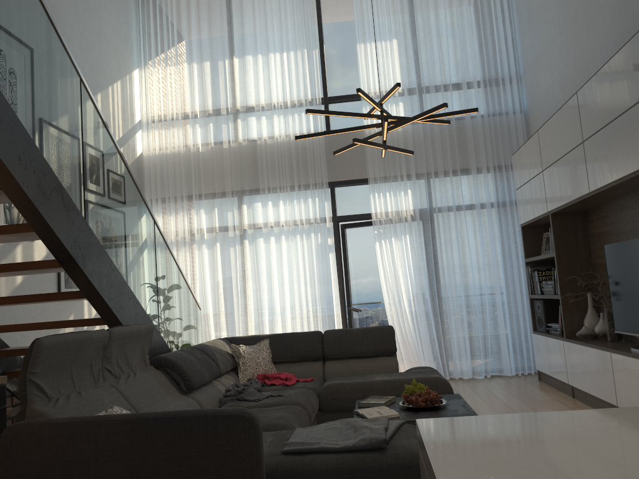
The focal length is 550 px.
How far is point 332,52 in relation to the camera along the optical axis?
7182mm

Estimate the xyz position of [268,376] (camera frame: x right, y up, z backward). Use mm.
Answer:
(-412, -1110, -4483)

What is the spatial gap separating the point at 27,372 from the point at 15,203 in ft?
2.72

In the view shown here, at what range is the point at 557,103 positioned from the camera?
5.60 meters

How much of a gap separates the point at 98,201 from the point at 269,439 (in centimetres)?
181

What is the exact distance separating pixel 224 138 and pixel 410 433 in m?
5.08

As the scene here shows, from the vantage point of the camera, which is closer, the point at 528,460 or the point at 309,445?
the point at 528,460

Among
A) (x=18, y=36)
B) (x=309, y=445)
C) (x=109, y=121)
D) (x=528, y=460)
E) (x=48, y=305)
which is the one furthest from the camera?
(x=109, y=121)

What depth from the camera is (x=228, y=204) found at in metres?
6.78

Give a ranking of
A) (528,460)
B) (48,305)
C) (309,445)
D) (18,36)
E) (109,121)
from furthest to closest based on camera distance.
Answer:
1. (109,121)
2. (48,305)
3. (18,36)
4. (309,445)
5. (528,460)

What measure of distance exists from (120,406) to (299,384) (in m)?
1.70

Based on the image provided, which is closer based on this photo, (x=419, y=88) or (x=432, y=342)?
(x=432, y=342)

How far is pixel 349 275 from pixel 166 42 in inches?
150

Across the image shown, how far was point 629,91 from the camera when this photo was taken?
11.2 feet

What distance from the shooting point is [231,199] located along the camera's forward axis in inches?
273

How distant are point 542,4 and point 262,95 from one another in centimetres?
336

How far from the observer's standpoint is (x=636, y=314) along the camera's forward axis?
399cm

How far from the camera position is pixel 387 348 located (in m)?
4.82

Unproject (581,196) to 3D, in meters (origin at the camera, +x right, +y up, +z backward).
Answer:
(2.06, 0.34, -4.36)

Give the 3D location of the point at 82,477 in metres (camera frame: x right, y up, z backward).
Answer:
(-0.92, -0.93, -2.15)

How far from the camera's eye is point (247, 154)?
6.94m

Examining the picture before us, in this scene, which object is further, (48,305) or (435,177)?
(435,177)

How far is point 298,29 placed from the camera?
22.8 ft
